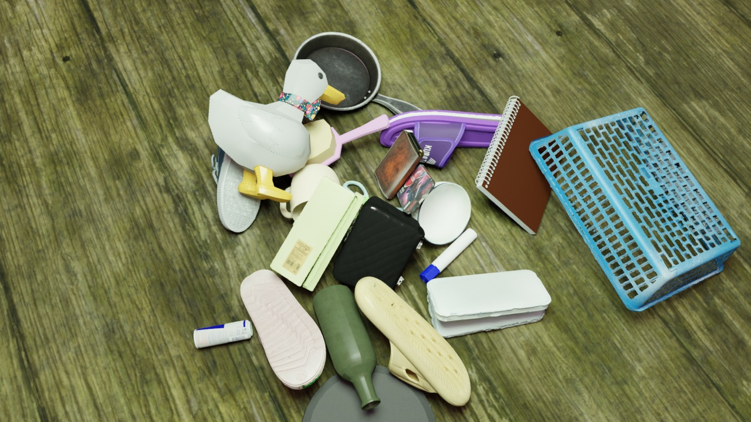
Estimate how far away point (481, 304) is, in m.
0.900
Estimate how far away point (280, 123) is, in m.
0.883
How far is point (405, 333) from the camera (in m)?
0.856
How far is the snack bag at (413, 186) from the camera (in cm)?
98.2
